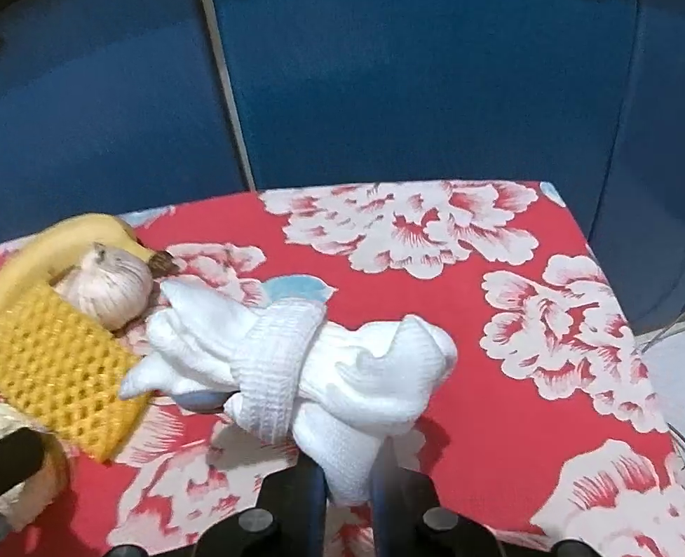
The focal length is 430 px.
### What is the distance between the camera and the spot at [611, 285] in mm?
652

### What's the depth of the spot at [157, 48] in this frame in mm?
340

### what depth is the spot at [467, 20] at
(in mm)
361

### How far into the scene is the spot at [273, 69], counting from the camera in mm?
377

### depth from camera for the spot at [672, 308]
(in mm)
735

